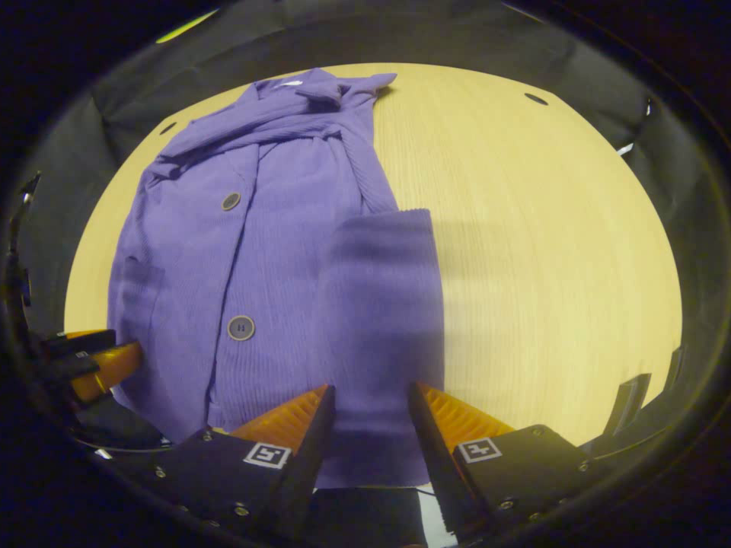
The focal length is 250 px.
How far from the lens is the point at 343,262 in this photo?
157 millimetres

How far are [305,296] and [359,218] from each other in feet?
0.24

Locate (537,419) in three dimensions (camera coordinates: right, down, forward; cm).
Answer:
(12.7, 12.1, 11.6)

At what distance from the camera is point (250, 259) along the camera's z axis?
0.17 m

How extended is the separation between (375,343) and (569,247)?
18.9 centimetres

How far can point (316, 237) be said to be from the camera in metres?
0.18

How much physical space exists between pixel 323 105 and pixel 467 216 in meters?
0.21

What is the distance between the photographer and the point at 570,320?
13.8cm

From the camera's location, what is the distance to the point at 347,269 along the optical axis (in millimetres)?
155

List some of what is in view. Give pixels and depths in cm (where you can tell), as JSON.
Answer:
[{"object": "hem", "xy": [375, 464]}, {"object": "patch pocket", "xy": [382, 289], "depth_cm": 15.2}]

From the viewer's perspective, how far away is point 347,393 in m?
0.13

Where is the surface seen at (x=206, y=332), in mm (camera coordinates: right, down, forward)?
(-120, 49, 151)

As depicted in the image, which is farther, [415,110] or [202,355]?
[415,110]

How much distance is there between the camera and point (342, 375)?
136 millimetres

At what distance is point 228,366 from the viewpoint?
0.14 m

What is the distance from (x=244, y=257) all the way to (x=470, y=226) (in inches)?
6.98

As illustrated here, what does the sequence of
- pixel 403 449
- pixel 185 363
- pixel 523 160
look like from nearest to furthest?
1. pixel 403 449
2. pixel 185 363
3. pixel 523 160

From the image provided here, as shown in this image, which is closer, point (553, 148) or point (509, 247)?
point (509, 247)
